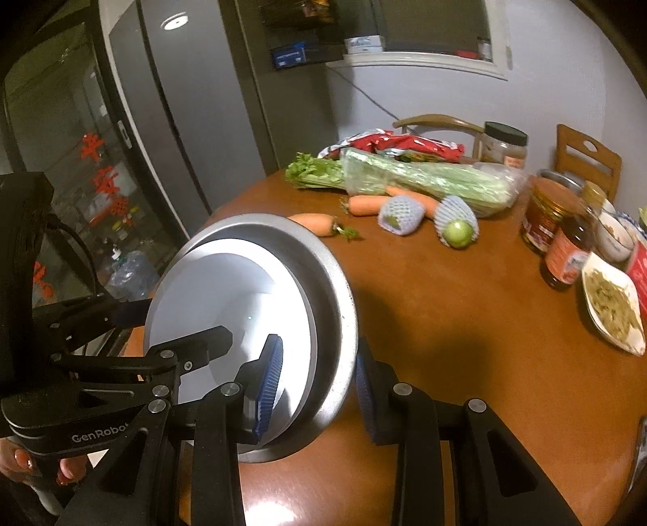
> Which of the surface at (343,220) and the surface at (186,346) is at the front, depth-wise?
surface at (186,346)
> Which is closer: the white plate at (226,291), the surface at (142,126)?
white plate at (226,291)
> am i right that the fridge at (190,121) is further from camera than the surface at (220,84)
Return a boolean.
True
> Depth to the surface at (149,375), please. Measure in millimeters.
85
